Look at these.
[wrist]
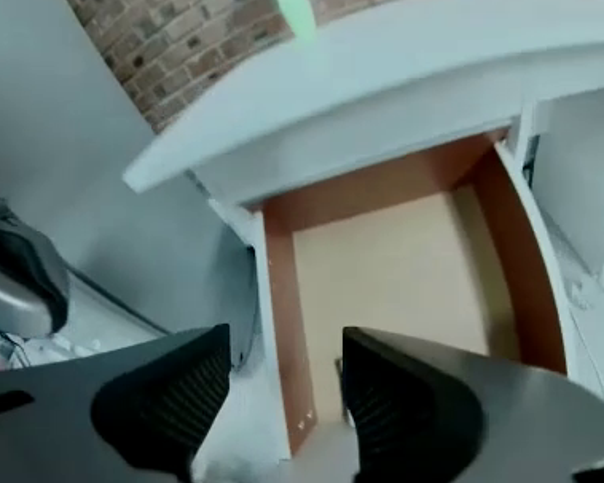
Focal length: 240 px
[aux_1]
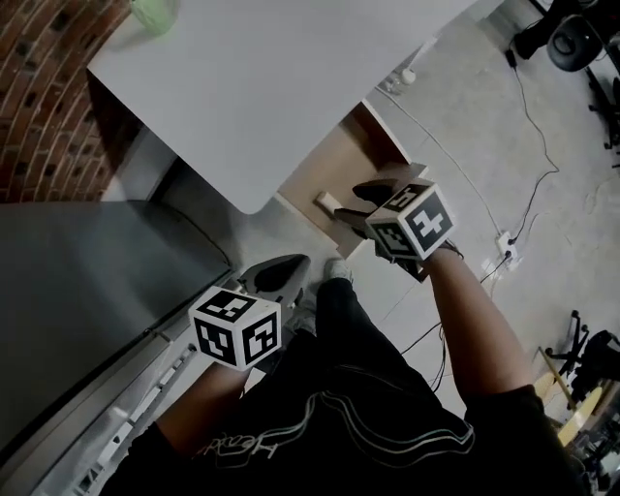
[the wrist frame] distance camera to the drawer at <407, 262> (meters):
0.34
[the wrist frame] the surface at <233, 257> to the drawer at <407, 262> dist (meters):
0.80
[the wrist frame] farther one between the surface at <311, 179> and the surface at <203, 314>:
surface at <203, 314>
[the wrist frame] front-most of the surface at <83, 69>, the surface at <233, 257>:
surface at <83, 69>
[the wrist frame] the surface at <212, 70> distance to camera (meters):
0.58
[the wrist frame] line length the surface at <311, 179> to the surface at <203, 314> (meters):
0.71
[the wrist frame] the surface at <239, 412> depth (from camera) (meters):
0.82
